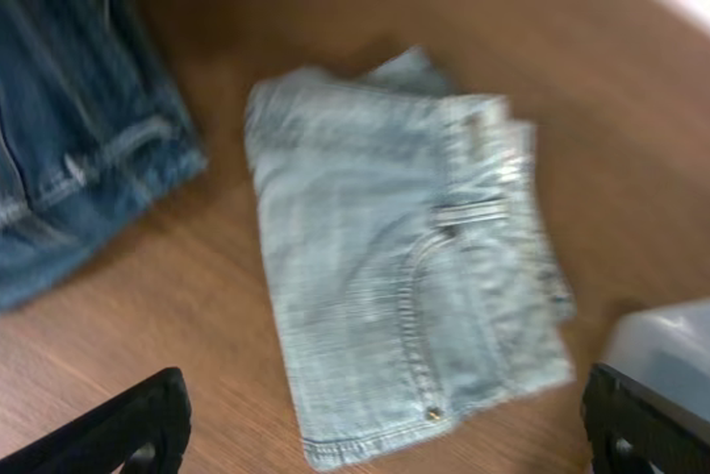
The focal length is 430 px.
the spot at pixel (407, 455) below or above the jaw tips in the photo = below
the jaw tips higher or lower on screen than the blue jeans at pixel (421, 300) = lower
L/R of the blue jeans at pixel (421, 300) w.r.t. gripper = right
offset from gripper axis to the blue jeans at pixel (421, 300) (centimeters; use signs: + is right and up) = (2.0, -7.9)
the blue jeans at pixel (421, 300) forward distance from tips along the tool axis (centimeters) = 15.0
